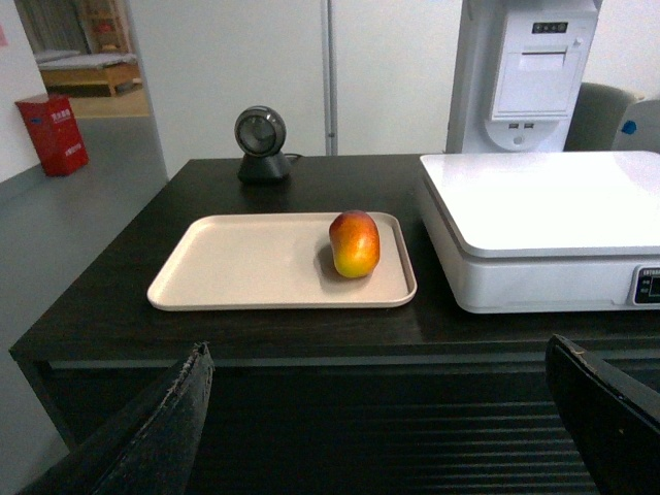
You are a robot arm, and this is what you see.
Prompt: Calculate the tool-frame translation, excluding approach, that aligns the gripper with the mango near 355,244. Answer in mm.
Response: right by 10 / down by 159

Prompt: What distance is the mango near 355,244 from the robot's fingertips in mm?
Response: 373

